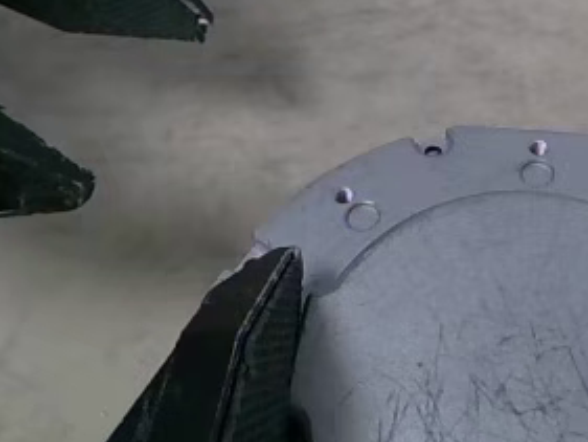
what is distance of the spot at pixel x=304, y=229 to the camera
11.5 centimeters
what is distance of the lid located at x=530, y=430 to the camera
8.9 centimeters
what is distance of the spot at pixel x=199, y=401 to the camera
7.7 centimeters
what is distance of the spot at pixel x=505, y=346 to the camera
9.5 centimeters
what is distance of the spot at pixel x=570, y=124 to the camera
15.8 centimeters
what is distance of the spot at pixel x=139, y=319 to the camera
14.9 centimeters
